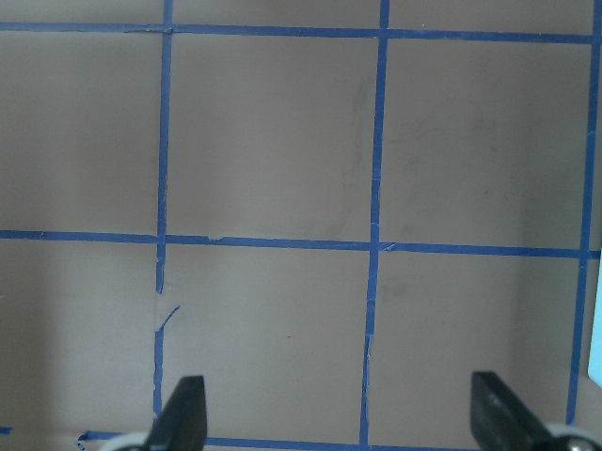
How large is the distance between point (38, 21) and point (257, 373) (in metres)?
0.478

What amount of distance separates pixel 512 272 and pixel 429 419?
0.644 feet

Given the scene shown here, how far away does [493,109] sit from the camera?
0.487 m

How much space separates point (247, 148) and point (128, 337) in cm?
26.3

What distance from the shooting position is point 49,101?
0.497 m

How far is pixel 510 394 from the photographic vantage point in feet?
0.418

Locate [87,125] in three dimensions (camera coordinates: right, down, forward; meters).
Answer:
(-0.251, -0.112, 0.497)

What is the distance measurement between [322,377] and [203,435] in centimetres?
38.6

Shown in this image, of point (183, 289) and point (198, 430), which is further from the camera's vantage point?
point (183, 289)

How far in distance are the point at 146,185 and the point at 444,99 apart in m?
0.353

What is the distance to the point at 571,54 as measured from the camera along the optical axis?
1.580ft

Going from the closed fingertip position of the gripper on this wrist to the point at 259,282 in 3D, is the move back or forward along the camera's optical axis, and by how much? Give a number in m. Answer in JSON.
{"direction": "forward", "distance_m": 0.345}

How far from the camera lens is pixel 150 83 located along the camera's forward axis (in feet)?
1.617

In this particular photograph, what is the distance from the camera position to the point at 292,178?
497mm

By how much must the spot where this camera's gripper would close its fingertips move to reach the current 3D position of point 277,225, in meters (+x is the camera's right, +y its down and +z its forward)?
(-0.044, -0.057, 0.340)

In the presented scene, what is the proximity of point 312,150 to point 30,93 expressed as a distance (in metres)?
0.331

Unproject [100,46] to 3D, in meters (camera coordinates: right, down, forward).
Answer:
(-0.234, -0.200, 0.492)

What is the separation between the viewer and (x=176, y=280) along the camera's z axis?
1.660ft

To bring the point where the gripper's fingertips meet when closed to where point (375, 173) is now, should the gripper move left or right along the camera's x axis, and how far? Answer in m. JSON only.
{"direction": "right", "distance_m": 0.068}

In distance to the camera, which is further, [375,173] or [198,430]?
[375,173]

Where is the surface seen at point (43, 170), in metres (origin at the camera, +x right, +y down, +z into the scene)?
(-0.304, -0.061, 0.502)

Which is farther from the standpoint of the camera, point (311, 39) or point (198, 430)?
point (311, 39)

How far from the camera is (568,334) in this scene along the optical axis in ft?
1.639

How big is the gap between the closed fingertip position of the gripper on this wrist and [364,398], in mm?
384

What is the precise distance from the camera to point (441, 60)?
1.592ft
